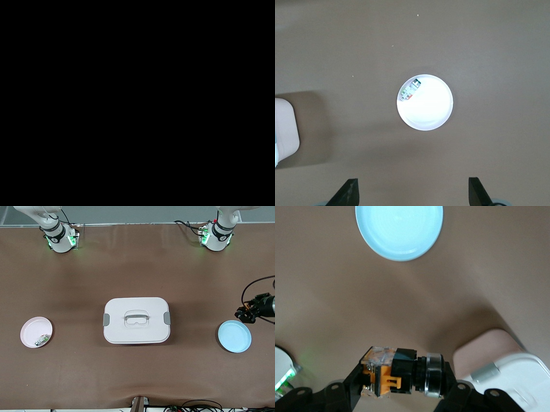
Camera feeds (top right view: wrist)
object width the round pink plate at (x=429, y=110) (inches): 7
